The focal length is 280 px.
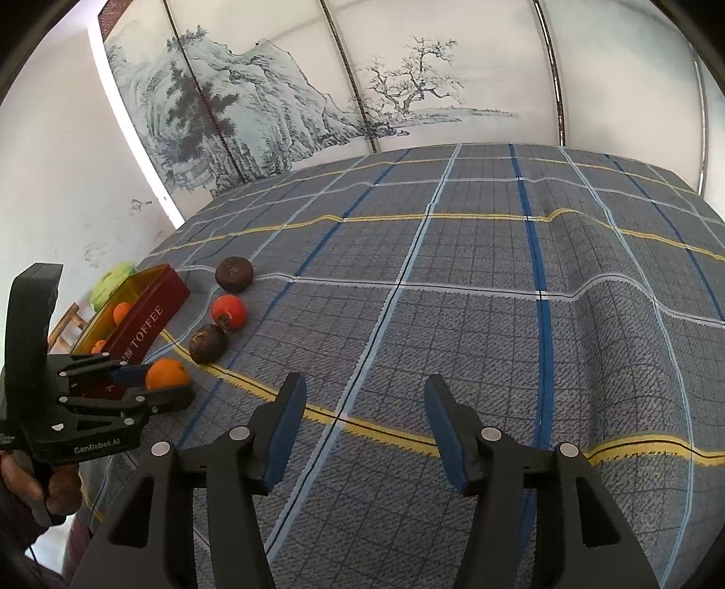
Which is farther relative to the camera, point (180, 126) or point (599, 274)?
point (180, 126)

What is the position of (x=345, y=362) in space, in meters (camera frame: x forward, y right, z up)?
(0.170, -0.011, -0.034)

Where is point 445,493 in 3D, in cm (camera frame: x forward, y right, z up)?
(9.9, 3.6, -8.2)

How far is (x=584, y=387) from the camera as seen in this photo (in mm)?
106

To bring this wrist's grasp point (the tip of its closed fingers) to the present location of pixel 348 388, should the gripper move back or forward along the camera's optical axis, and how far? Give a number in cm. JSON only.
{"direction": "forward", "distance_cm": 2.7}

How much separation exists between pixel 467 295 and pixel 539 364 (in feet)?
0.234

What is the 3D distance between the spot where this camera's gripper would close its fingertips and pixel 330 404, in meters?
0.035

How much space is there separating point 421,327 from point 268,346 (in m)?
0.111

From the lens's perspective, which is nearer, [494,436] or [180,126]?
[494,436]

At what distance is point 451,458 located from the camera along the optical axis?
73 millimetres

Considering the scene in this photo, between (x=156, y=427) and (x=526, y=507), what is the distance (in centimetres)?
25.4

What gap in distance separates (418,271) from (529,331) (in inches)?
3.90

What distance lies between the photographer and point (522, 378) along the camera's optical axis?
5.02 inches

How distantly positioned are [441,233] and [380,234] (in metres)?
0.062

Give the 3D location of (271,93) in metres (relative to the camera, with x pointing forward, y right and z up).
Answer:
(0.603, -0.267, 0.622)

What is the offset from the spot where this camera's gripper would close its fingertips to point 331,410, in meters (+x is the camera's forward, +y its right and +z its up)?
(0.019, -0.019, -0.021)

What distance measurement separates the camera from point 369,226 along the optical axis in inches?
11.58

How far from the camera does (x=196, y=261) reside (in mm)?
396

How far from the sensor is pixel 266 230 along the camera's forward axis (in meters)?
0.381

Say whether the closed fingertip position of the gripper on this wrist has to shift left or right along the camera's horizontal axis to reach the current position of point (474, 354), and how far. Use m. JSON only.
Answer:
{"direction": "right", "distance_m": 0.062}

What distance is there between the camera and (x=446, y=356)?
15.3 cm

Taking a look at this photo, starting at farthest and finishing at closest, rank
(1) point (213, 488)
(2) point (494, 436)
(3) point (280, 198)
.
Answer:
(3) point (280, 198), (2) point (494, 436), (1) point (213, 488)

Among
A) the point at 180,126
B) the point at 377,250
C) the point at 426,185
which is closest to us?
the point at 377,250

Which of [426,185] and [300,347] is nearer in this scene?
[300,347]

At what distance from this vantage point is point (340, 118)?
2.075 ft

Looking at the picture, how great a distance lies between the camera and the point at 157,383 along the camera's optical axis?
165 millimetres

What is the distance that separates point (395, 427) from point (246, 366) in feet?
0.390
